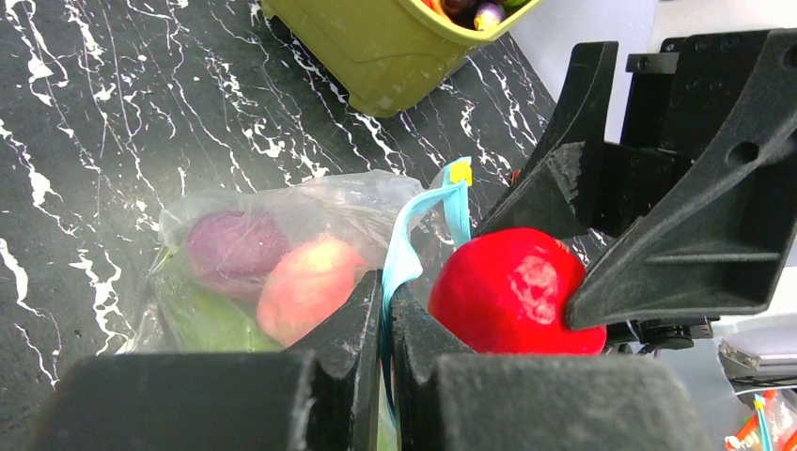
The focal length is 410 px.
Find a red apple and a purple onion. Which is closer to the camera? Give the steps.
Red apple: pixel (507, 282), depth ≈ 15.3 cm
Purple onion: pixel (214, 244), depth ≈ 35.3 cm
Comparison: 15.3 < 35.3
Answer: red apple
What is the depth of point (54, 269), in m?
0.295
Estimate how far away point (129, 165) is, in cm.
34.4
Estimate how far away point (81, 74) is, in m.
0.351
